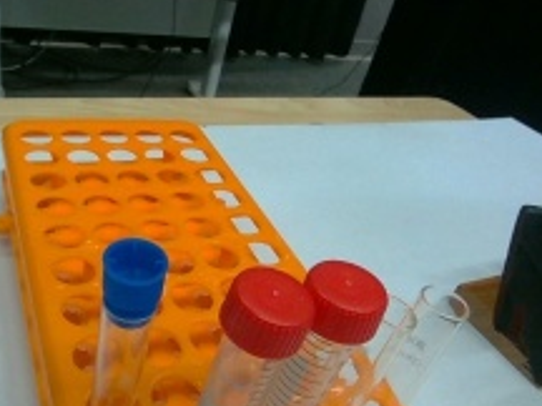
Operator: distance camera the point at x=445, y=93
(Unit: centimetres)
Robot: approximately 149.4 cm
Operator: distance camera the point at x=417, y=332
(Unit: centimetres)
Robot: approximately 18.2 cm
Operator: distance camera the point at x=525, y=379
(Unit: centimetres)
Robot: approximately 31.7 cm
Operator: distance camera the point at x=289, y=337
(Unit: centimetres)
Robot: approximately 12.3 cm
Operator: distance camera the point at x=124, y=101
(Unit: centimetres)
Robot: approximately 50.9 cm
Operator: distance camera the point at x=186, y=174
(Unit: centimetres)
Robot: approximately 30.3 cm
